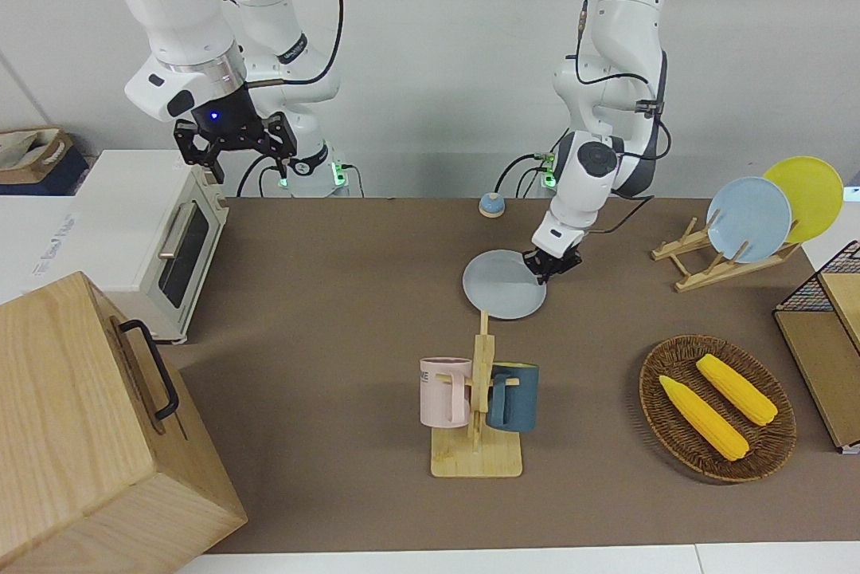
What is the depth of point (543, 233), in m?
0.90
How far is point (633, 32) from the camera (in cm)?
81.6
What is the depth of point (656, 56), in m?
0.84
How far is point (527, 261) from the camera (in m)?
1.01
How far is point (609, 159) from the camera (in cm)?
80.9
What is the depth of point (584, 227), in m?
0.90
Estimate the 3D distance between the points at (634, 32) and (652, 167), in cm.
22.7
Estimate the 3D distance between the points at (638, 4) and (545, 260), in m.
0.48
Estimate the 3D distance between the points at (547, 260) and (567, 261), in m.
0.06
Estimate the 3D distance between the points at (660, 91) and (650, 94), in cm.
1.7
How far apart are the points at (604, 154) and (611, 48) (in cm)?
19.4
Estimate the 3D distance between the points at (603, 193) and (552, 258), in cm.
20.9
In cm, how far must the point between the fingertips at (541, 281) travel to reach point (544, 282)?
1.2
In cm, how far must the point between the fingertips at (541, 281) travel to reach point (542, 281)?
1.7
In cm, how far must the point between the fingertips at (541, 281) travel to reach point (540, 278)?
2.0
